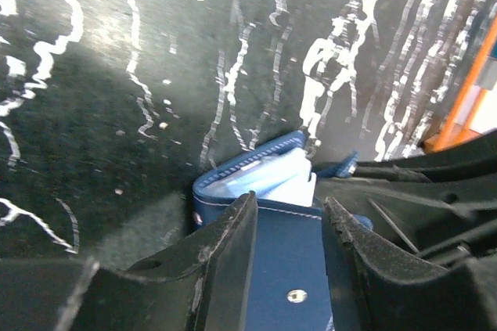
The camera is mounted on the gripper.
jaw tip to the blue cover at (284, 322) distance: 7 centimeters
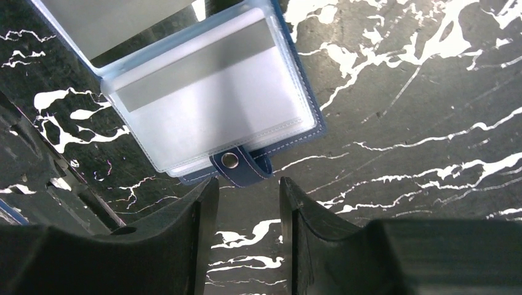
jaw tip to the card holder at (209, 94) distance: 5 centimeters
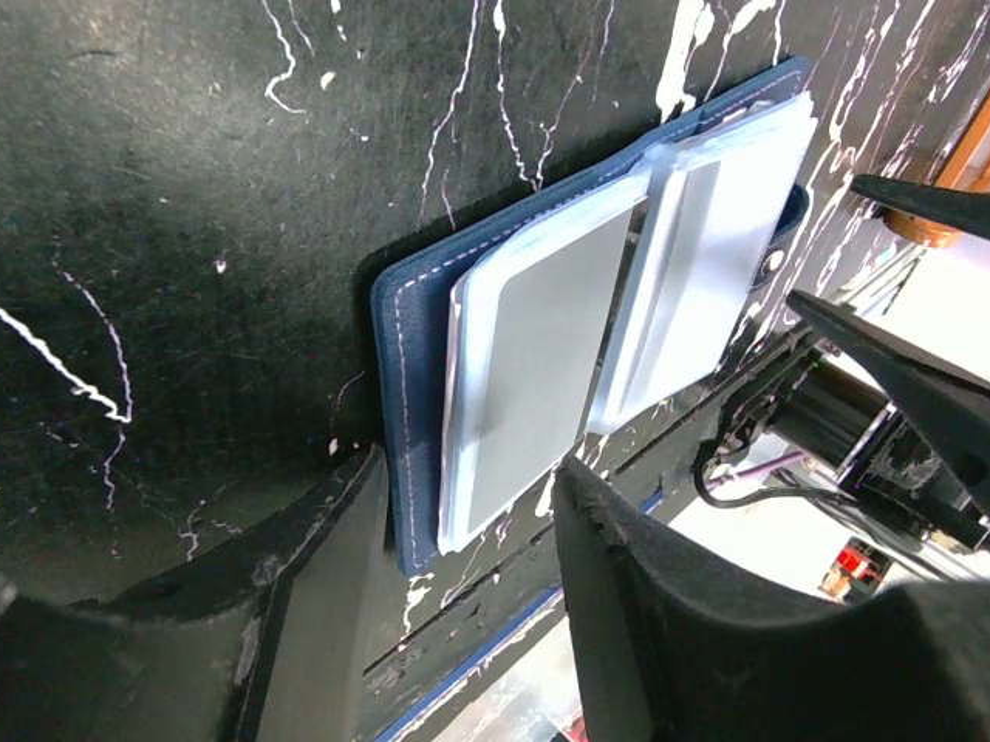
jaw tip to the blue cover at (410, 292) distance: 5 centimeters
